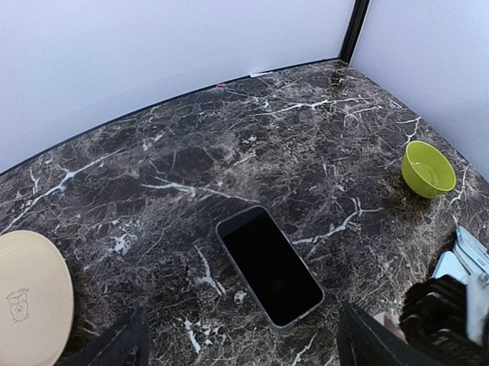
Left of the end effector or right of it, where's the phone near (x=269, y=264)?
right
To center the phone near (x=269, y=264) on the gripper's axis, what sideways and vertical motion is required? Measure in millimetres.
32 mm right / 118 mm down
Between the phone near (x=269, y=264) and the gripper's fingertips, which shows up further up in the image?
the phone near (x=269, y=264)
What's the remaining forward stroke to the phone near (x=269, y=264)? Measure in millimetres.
around 168 mm
